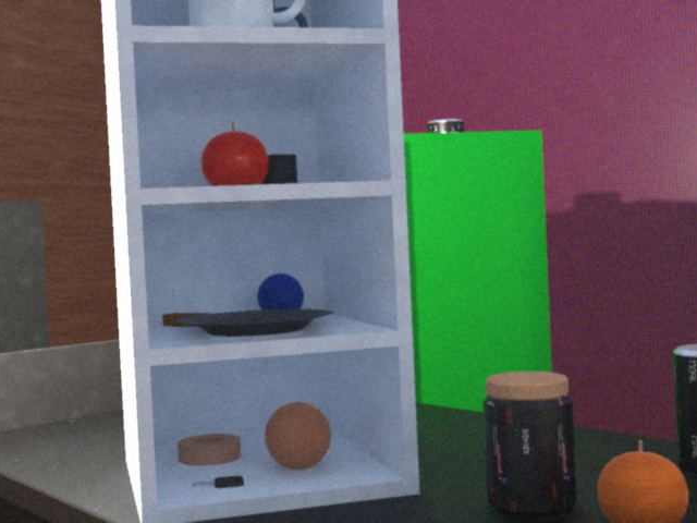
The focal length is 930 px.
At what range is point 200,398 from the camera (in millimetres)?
1085

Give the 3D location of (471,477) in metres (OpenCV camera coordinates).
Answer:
(0.122, 0.215, 0.930)

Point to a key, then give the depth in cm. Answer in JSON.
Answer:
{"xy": [222, 482], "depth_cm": 88.2}

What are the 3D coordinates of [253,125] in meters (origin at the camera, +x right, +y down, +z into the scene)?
(-0.113, -0.160, 1.098)

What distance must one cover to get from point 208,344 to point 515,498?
297 mm

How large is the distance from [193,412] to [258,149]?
1.075 ft

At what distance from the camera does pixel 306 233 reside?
1.118 m

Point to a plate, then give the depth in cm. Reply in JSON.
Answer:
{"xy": [255, 317], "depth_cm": 98.7}

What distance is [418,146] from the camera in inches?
81.35

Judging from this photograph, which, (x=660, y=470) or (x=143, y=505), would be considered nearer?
(x=660, y=470)

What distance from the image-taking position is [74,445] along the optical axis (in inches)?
45.65

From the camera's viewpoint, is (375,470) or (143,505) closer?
(143,505)

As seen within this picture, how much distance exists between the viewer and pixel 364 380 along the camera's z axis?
98.5 centimetres

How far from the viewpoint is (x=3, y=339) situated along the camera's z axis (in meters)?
1.769

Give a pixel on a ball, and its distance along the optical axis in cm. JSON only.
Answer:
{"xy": [280, 293], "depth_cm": 102.0}

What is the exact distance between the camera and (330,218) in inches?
42.51

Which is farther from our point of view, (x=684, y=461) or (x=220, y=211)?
(x=220, y=211)

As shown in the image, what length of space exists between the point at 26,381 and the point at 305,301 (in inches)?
17.94

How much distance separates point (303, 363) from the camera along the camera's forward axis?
1119 mm

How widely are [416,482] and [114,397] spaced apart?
2.151ft
